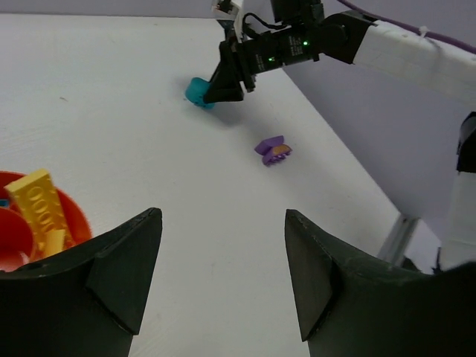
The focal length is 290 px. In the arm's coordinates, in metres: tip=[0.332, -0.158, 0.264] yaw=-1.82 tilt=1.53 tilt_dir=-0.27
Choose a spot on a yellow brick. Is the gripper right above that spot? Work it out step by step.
Yellow brick: at (33, 193)
Spot straight below the gripper: (117, 312)
Gap right in the picture ~ -0.107 m
Gap up in the picture ~ 0.061 m
Picture right, in the arm's axes = (cos(yaw), sin(yaw)) = (cos(-1.82), sin(-1.82)) = (-0.247, -0.969)
Picture up, in the arm's axes = (-sin(yaw), cos(yaw)) = (0.969, -0.247)
Move = gap right * picture right + gap up * picture up = -0.107 * (-0.247, -0.969) + 0.061 * (0.969, -0.247) = (0.086, 0.089) m
Goal = tip + move = (0.332, -0.158) + (0.086, 0.089) = (0.418, -0.069) m
Length of the move = sqrt(0.086**2 + 0.089**2) = 0.124 m
Lined up (within 0.02 m)? 0.124 >= 0.02, so no
